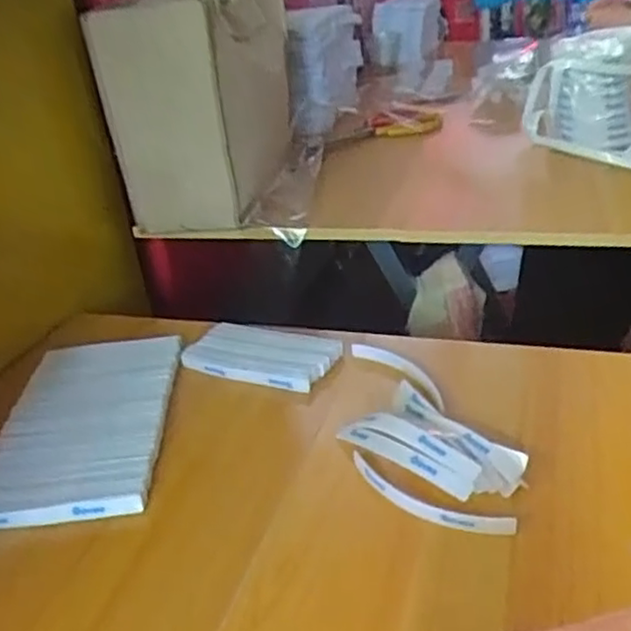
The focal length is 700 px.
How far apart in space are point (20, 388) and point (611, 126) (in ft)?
2.210

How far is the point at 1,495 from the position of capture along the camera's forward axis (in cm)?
45.3

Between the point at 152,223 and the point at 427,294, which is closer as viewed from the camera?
the point at 152,223

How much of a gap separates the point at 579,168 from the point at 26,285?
641 millimetres

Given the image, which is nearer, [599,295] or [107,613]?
[107,613]

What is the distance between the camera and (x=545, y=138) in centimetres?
82.3

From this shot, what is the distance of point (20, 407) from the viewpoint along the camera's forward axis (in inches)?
21.25

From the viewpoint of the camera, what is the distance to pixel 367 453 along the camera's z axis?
17.71 inches

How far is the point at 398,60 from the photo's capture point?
63.66 inches

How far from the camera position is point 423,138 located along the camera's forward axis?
981 millimetres

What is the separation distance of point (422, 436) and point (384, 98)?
0.763 meters

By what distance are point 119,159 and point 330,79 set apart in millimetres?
477

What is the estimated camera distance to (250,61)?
2.452 ft

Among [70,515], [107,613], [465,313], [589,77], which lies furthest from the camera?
[465,313]

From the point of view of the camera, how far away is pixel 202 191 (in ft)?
2.327

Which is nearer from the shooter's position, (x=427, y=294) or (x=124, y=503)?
(x=124, y=503)

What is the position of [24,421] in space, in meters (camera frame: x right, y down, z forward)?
(-0.219, 0.080, 0.525)

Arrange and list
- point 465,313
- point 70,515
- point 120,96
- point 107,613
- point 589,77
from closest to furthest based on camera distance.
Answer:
point 107,613, point 70,515, point 120,96, point 589,77, point 465,313

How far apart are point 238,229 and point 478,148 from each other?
1.264 feet

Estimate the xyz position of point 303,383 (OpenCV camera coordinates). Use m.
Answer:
(-0.009, 0.052, 0.536)

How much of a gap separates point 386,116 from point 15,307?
0.572 meters

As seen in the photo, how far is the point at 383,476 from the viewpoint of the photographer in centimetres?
43.2

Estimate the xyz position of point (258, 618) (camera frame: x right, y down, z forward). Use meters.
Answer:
(-0.030, 0.161, 0.368)
